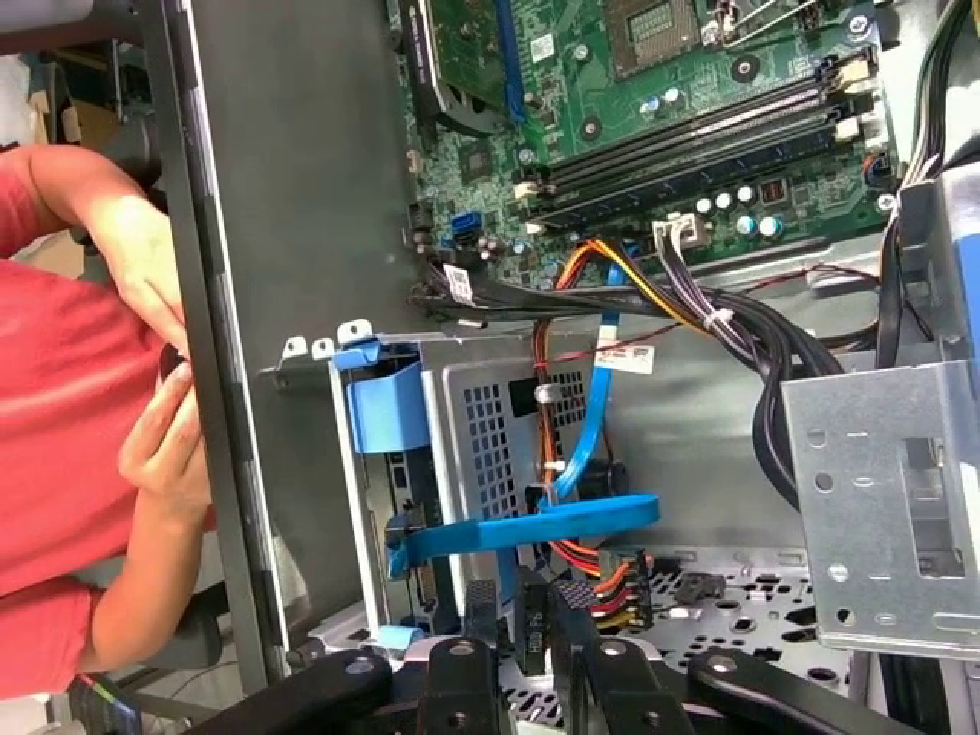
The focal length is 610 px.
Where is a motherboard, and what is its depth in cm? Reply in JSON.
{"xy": [567, 121], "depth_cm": 31.7}
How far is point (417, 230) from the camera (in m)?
0.369
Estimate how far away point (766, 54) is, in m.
0.262
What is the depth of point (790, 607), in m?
0.250
